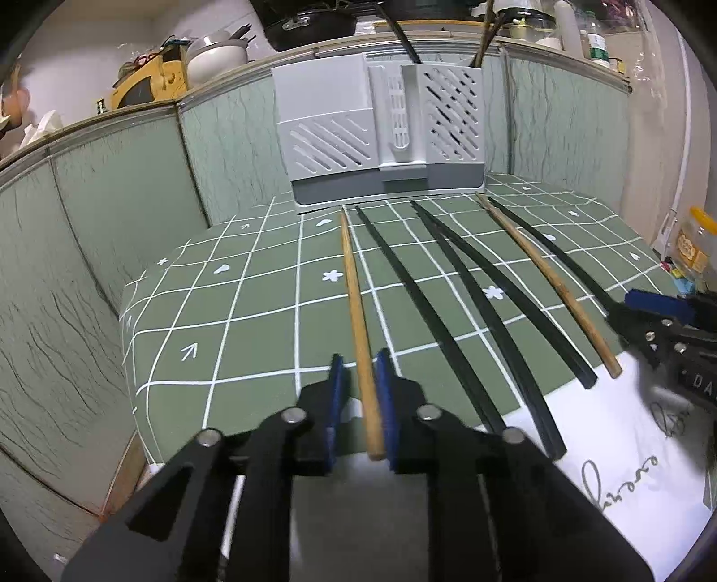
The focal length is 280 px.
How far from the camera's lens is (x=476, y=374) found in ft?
0.380

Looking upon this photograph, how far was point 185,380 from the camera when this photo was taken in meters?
0.129

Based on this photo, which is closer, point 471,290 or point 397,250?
point 471,290

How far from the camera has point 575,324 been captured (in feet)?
0.410

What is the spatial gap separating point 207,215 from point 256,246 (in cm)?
68.4

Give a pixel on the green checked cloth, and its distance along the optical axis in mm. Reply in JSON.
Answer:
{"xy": [251, 296], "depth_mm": 186}

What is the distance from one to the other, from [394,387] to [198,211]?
890 mm

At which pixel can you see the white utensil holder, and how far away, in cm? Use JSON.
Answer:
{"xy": [381, 130], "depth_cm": 26.3}

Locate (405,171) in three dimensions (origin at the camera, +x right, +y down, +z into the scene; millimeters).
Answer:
(53, -142, 285)

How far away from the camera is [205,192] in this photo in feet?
2.359

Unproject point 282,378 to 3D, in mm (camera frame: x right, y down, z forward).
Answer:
(-37, 40, 128)

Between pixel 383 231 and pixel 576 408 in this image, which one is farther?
pixel 383 231

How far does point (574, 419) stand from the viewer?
3.33 inches

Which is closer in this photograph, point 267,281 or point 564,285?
point 564,285

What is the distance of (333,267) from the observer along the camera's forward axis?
0.198m

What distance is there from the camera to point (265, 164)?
0.653 metres

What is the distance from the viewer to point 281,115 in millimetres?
256

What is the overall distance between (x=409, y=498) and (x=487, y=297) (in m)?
0.120

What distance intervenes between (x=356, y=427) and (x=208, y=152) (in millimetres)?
835
